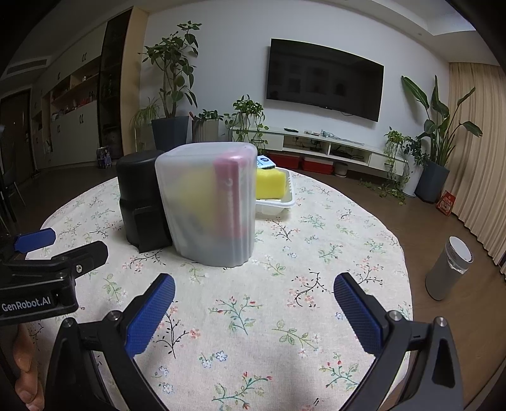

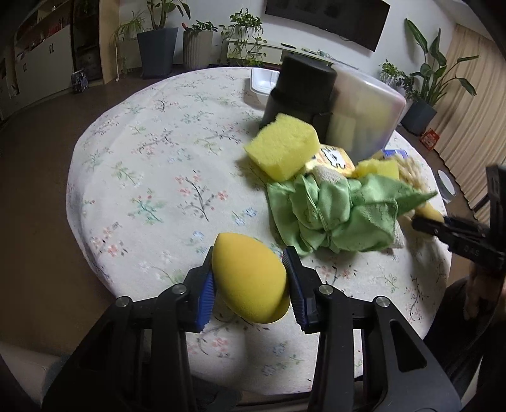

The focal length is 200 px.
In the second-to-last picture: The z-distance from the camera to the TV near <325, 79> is 157.3 cm.
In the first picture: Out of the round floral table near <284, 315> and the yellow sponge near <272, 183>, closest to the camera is the round floral table.
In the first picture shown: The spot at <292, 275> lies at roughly 21.1 cm from the camera.
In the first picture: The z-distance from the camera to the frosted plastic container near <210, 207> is 18.0 cm.
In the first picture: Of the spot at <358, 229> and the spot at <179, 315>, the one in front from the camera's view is the spot at <179, 315>.
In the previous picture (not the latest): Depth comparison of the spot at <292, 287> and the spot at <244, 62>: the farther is the spot at <244, 62>.
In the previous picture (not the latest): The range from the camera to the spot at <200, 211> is 18.4 cm.
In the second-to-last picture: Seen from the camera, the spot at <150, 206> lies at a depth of 20.5 cm.
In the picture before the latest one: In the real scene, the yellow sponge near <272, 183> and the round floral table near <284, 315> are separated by 23.7 cm, point to point.
